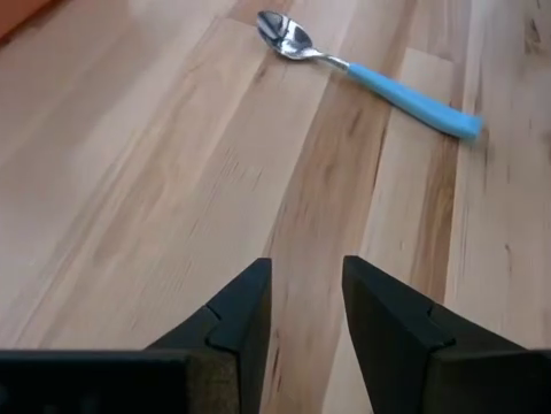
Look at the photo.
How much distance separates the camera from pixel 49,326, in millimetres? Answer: 147mm
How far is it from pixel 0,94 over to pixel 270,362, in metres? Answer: 0.199m
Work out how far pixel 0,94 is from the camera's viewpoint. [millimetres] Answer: 201mm
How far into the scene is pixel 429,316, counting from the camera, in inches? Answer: 2.7in
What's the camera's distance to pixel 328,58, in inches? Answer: 9.5in
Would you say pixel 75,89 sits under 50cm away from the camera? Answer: Yes
